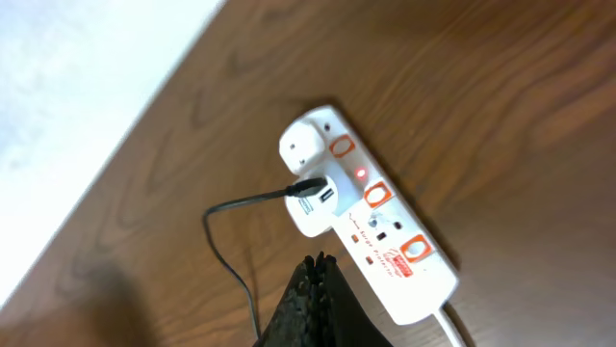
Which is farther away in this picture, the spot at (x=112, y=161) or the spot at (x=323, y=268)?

I'd go with the spot at (x=112, y=161).

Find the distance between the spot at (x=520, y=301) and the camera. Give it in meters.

Maybe 0.240m.

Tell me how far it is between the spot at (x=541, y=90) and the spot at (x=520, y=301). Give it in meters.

Straight line: 0.163m.

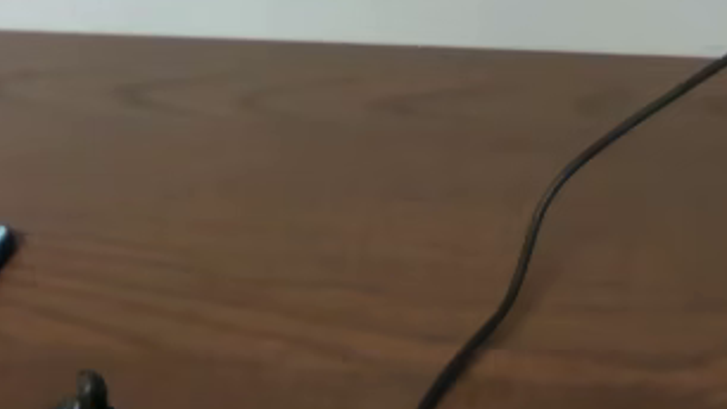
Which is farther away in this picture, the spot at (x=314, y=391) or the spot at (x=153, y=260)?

I'd go with the spot at (x=153, y=260).

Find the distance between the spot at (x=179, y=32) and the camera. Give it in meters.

Maybe 0.670m.

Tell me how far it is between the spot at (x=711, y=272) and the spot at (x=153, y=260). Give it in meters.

Straight line: 0.282m.

